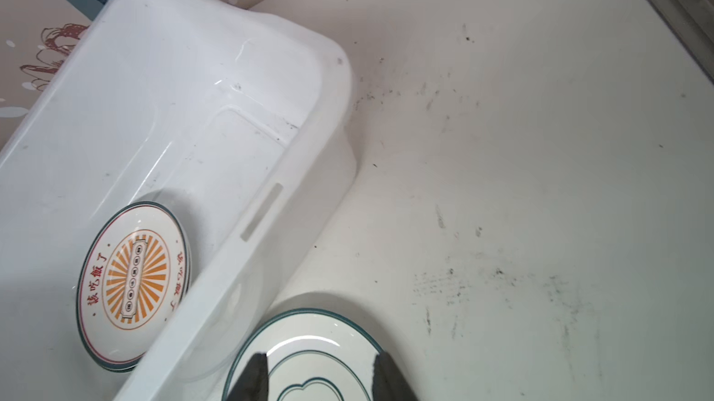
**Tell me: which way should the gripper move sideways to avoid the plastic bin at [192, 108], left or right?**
right

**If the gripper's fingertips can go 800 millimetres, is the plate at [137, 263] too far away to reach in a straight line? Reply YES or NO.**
NO

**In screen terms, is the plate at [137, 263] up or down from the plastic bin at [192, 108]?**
down

